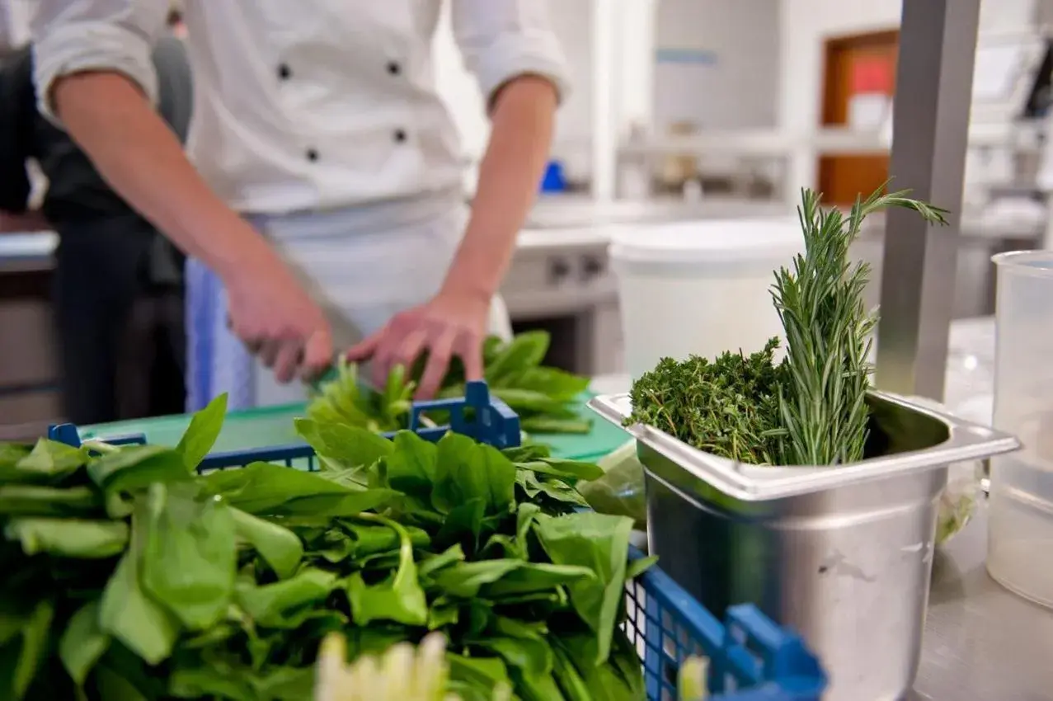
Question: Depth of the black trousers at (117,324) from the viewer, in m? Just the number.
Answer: 2.416

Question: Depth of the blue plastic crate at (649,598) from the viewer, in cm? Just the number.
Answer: 71.0

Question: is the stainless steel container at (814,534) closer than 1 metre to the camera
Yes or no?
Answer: Yes.

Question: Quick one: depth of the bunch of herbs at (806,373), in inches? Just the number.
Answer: 29.4

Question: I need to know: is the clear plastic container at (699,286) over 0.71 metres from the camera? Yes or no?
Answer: Yes.

